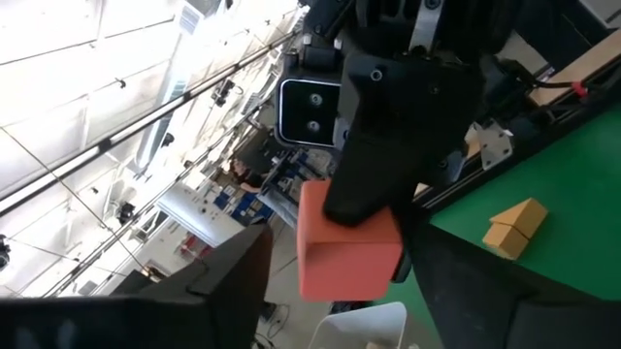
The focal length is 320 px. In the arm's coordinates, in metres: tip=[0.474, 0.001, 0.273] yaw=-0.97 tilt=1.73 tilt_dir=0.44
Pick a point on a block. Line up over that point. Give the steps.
Block: at (345, 254)
Where the gripper would land: (342, 232)
Offset right in the image ≈ -0.002 m
Offset up in the image ≈ -0.014 m
Image right, in the arm's axes = (cos(yaw), sin(yaw)) = (cos(-0.97), sin(-0.97)) = (0.565, -0.825)
Image up, in the arm's axes = (-sin(yaw), cos(yaw)) = (0.825, 0.565)
Move = offset right * image right + offset up * image up = -0.002 * (0.565, -0.825) + (-0.014) * (0.825, 0.565) = (-0.013, -0.006) m
Goal = tip + move = (0.474, 0.001) + (-0.013, -0.006) = (0.461, -0.005) m
Length of the move = sqrt((-0.013)^2 + (-0.006)^2) = 0.014 m
Lined up before moving (within 0.02 m)? 0.014 < 0.02, so yes
